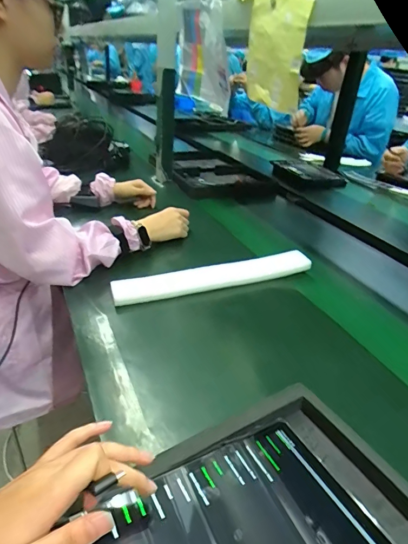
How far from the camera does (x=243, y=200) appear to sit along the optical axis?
1153mm

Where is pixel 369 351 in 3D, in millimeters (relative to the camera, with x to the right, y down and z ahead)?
(266, 127, 605)

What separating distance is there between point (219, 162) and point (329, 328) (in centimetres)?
89.7

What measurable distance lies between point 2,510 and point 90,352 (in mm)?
291

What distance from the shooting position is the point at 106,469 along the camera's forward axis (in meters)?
0.271

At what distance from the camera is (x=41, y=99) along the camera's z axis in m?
2.263

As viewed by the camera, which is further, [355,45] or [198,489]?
[355,45]

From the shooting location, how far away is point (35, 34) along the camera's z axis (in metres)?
0.579

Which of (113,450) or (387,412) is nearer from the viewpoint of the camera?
(113,450)

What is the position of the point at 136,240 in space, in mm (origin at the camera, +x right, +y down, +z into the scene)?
(-139, -64, 757)

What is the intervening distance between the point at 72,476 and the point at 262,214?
0.994m

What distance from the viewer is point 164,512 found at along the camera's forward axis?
12.57 inches

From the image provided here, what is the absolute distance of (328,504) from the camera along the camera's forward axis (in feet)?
1.120

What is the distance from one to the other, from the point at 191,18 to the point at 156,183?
0.445 meters

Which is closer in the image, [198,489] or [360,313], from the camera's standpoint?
[198,489]

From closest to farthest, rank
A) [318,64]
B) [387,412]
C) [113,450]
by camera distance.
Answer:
1. [113,450]
2. [387,412]
3. [318,64]

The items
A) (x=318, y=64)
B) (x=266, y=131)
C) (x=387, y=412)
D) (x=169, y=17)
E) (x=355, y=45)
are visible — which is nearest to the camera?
(x=387, y=412)

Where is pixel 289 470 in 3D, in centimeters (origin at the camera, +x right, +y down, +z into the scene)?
(8.4, 19.6, 36.9)

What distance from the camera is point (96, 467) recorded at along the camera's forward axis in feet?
0.876

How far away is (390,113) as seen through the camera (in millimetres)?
1620

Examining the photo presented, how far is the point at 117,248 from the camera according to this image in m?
0.722

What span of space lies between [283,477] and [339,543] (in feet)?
0.217

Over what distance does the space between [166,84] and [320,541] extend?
106.8 cm
